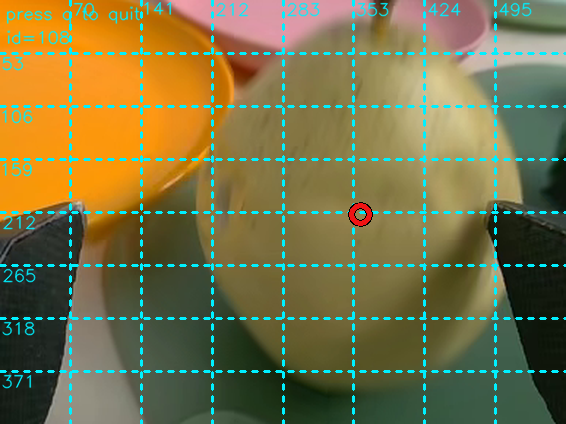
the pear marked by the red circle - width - 67 millimetres
